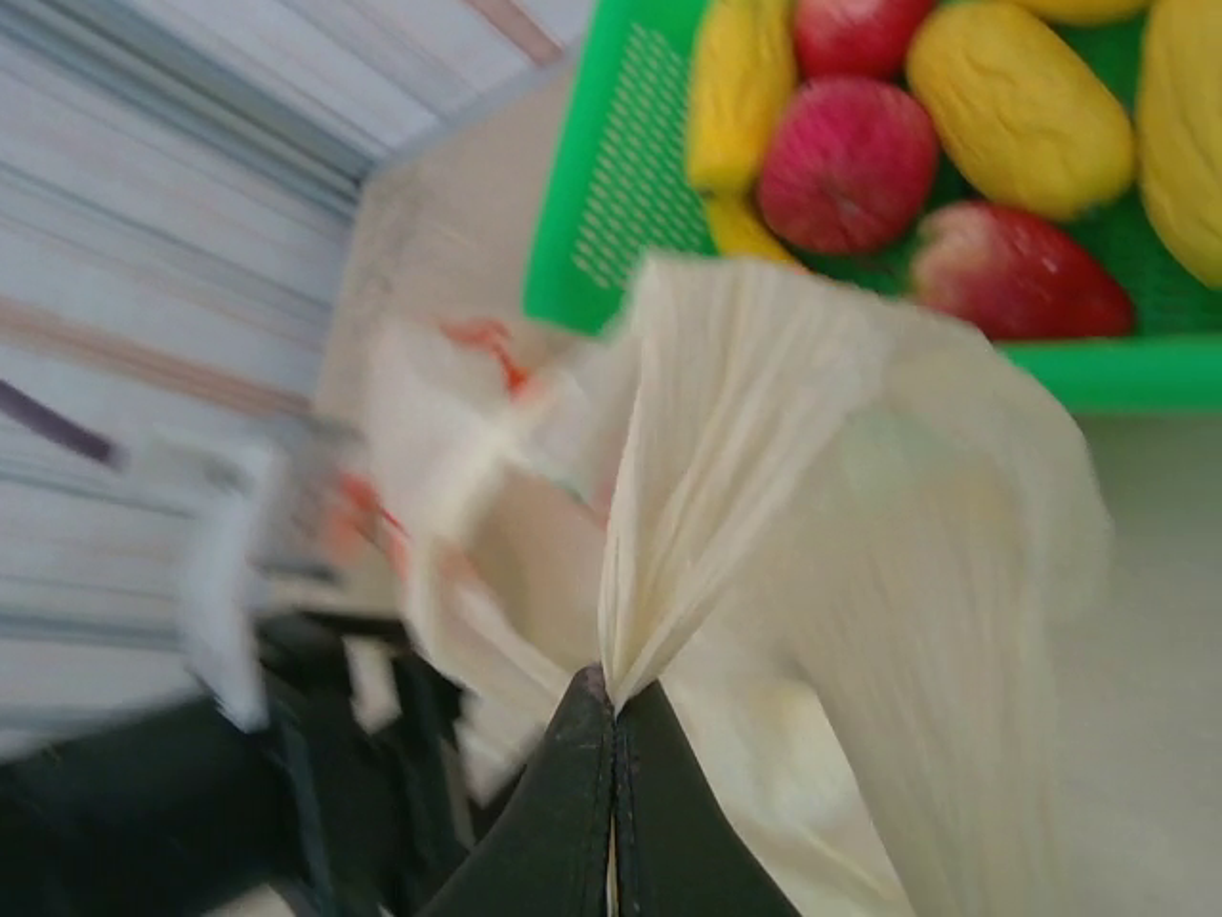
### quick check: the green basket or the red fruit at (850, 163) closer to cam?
the red fruit

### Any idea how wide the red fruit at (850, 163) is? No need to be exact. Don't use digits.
six centimetres

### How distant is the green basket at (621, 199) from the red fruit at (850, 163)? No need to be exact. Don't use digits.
eleven centimetres

